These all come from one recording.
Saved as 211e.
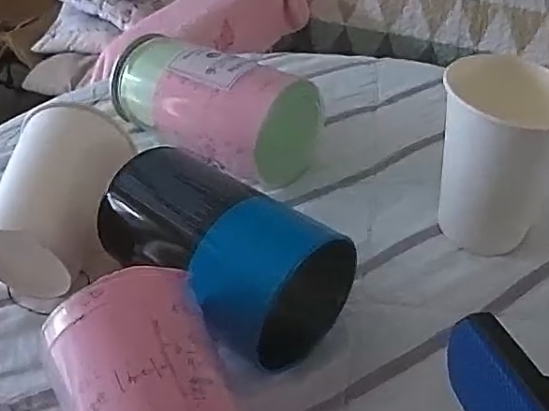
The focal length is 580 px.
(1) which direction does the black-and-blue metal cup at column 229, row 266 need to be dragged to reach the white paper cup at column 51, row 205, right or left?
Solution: Left
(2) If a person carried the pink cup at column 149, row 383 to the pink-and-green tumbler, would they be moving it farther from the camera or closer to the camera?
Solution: Farther
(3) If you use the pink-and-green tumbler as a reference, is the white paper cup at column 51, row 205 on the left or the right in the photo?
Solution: Left
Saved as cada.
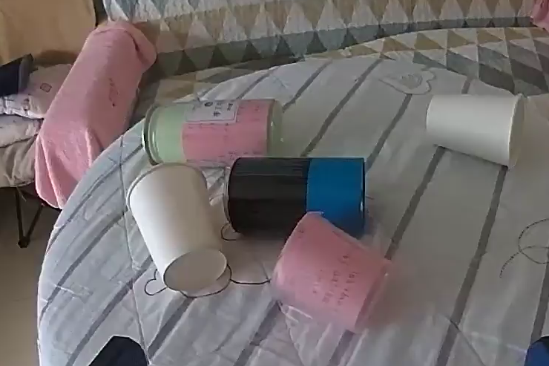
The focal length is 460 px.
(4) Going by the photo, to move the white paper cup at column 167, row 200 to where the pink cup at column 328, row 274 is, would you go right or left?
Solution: Right
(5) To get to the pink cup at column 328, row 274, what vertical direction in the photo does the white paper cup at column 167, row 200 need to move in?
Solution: Down
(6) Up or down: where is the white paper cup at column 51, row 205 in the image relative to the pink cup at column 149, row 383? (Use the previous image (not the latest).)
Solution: Up
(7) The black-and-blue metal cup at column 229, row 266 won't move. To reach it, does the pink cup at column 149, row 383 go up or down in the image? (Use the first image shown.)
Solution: Up
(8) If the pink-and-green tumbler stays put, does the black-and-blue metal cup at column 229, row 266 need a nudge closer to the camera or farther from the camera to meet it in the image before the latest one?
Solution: Farther
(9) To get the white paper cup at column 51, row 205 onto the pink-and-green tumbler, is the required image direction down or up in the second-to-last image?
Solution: Up
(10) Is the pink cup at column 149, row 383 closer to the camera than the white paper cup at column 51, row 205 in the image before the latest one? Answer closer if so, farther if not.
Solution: Closer
